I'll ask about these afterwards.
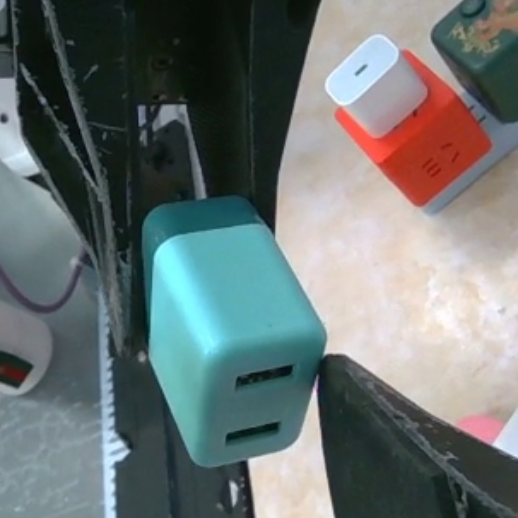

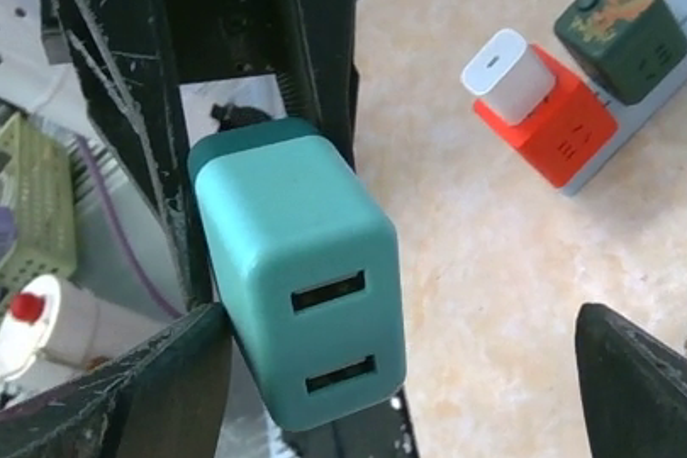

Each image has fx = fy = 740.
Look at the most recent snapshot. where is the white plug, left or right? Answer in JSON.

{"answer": "right"}

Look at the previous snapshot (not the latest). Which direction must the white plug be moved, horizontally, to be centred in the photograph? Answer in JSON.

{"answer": "left"}

